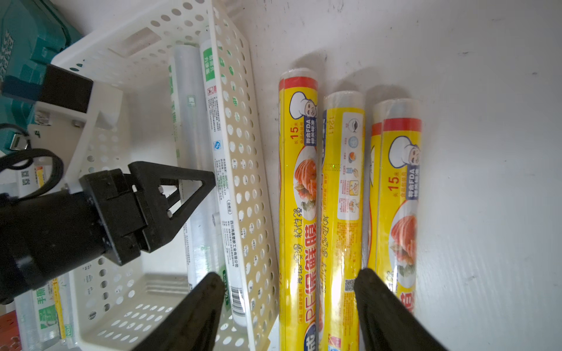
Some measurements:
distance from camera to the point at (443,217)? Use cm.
around 18.2 cm
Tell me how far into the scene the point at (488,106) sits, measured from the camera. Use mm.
around 170 mm
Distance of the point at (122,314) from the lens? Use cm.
around 27.3 cm
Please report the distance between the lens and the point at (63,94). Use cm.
around 16.5 cm
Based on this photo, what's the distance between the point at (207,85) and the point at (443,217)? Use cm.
around 26.3 cm
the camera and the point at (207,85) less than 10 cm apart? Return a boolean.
false
